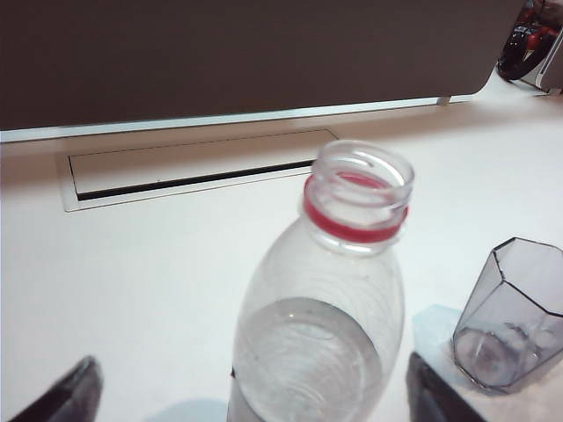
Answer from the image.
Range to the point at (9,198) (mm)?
411
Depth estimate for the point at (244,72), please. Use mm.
562
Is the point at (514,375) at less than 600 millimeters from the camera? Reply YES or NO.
YES.
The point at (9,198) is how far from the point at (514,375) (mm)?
487
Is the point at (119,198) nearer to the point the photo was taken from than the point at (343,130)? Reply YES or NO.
YES.
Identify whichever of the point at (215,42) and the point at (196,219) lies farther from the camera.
point at (215,42)
